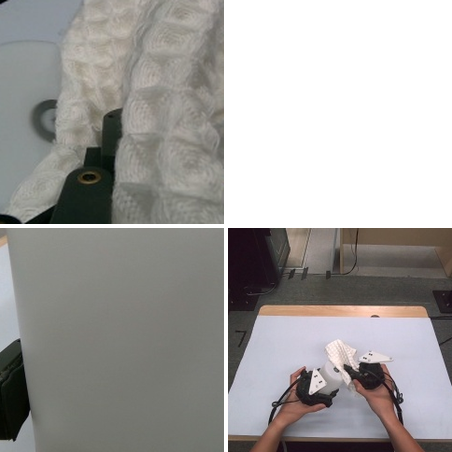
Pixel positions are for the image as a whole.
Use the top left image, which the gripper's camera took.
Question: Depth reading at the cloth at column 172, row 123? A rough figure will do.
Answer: 74 mm

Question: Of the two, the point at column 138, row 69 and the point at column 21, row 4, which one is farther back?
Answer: the point at column 21, row 4

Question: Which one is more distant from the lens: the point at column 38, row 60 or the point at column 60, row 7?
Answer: the point at column 60, row 7

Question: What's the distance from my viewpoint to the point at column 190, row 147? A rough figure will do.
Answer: 70 mm

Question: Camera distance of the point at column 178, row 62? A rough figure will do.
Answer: 84 mm

